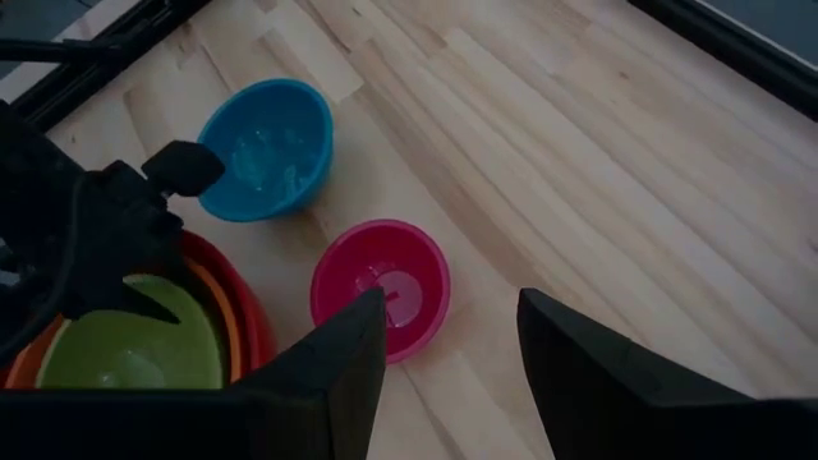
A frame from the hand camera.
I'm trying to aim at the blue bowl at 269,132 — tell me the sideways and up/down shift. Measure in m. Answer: 0.162 to the left, then 0.001 up
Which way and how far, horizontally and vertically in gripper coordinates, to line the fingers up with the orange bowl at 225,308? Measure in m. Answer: 0.145 to the left, then 0.101 down
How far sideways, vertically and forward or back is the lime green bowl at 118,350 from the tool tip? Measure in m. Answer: 0.261 to the left, then 0.163 down, then 0.197 forward
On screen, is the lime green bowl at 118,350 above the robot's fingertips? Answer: no
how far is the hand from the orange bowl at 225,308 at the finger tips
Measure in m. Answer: 0.241
